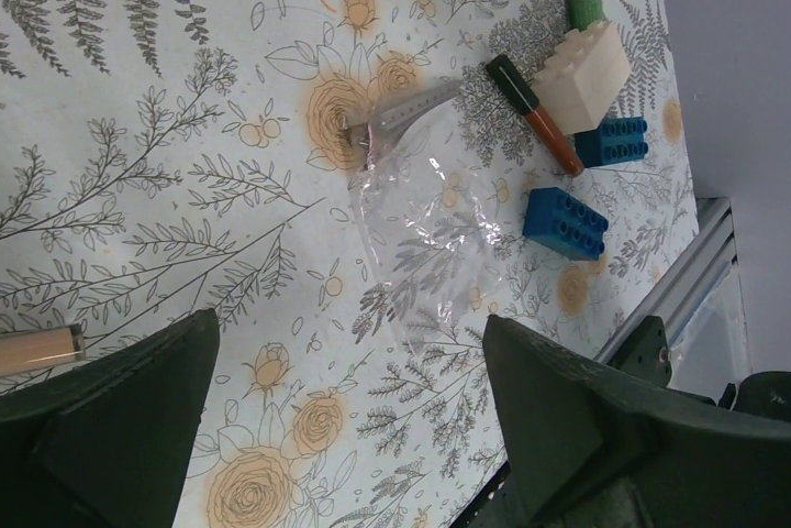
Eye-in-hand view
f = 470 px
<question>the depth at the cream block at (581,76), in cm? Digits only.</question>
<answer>28.3</answer>
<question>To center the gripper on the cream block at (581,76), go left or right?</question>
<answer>right</answer>
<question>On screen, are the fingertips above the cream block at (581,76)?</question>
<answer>no</answer>
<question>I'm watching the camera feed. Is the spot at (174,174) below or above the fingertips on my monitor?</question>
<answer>above</answer>
